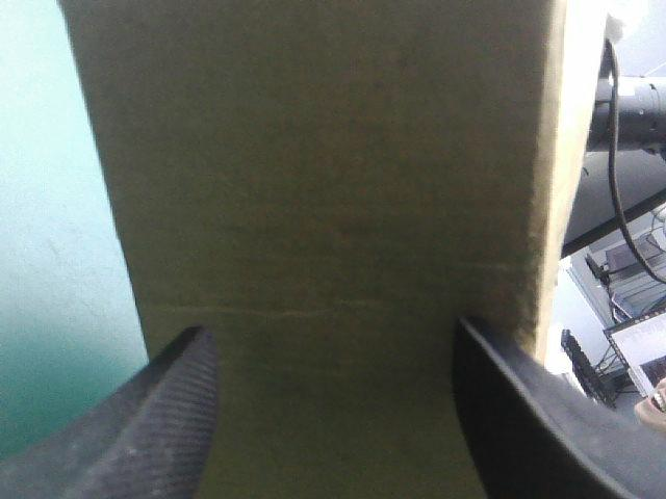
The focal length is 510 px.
Is it the case that the point at (463, 161) is closer to the camera than the point at (126, 374)?
Yes.
Camera distance of the brown wall at pixel (333, 187)? Roughly is fine.
11 centimeters.
How far off is the point at (30, 211) from whoever took this picture? Roughly is fine.
38 centimeters.
From the camera's point of view, is the point at (358, 70) more than 30 centimeters away?
No.
Depth to the point at (237, 410), please. Roughly is fine.
14 centimeters.
Please report the distance between the lens and the point at (540, 54). Roughly is fine.
10 centimeters.
Let me check the distance from the brown wall at pixel (333, 187) to the point at (540, 54). Roughly is fine.
5 centimeters.
